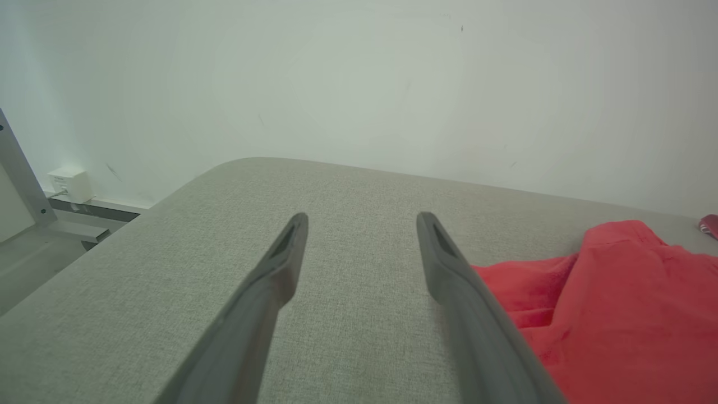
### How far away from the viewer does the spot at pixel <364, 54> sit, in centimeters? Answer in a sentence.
The spot at pixel <364, 54> is at a depth of 53.6 cm.

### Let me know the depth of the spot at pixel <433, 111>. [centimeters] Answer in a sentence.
The distance from the camera to the spot at pixel <433, 111> is 57.3 cm.

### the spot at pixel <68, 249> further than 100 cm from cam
no

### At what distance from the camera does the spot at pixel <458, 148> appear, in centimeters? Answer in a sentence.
The camera is separated from the spot at pixel <458, 148> by 60.2 cm.

